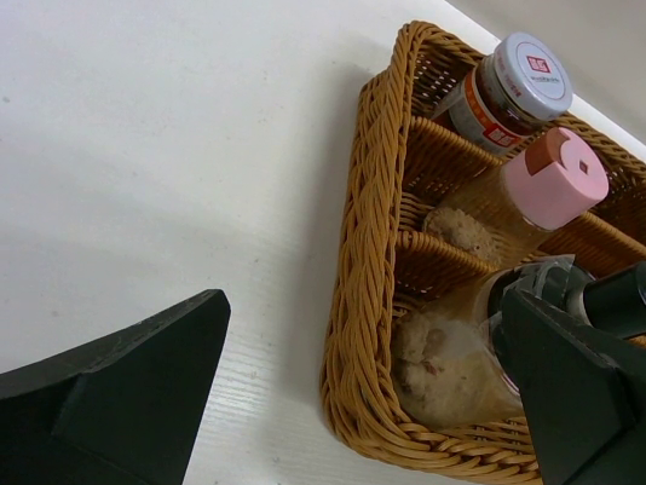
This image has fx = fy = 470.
Question: What left-right shift would put the TCP in line with the red-and-white lid seen at column 526, row 73?
Answer: From here, 3.8 inches to the right.

Question: Tell me the gap between the fingertips and the pink-lidded jar seen at column 552, row 182.
Answer: I estimate 5.5 inches.

Question: How far does the TCP still need to travel forward to reach the level of the red-and-white lid seen at column 526, row 73?
Answer: Around 7.4 inches to go.

